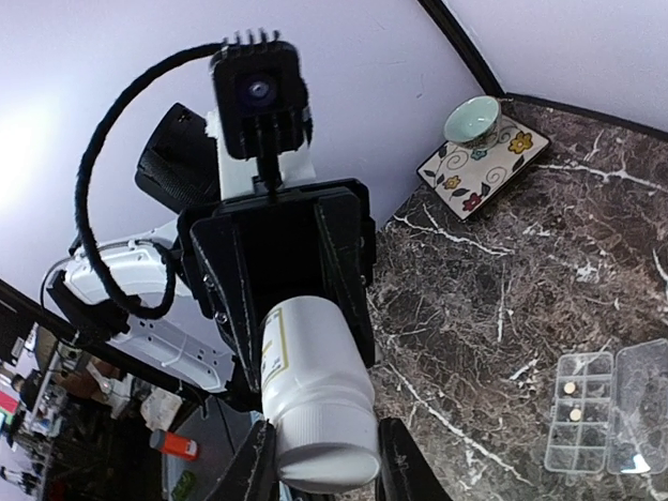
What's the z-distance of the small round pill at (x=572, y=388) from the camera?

32.2 centimetres

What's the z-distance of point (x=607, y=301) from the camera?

34.4 centimetres

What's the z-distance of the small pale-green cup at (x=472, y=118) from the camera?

61.5 centimetres

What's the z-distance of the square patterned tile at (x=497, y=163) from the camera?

57.9 centimetres

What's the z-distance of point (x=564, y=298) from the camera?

38.8 centimetres

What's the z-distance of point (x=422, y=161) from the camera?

75.6 centimetres

